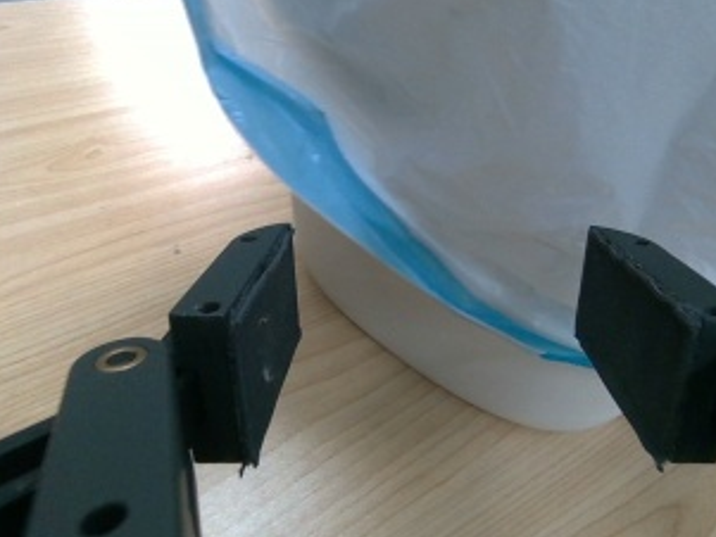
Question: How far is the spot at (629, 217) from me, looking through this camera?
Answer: 0.095 meters, roughly.

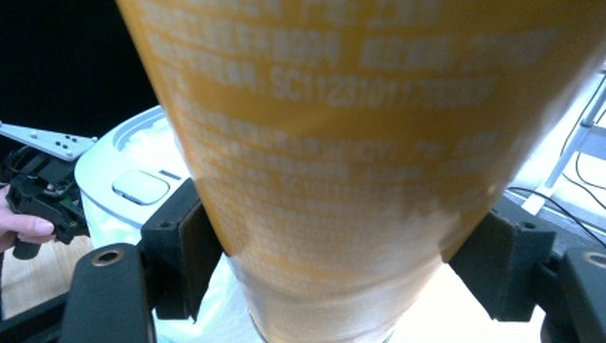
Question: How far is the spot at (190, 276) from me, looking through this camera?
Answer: 0.074 meters, roughly.

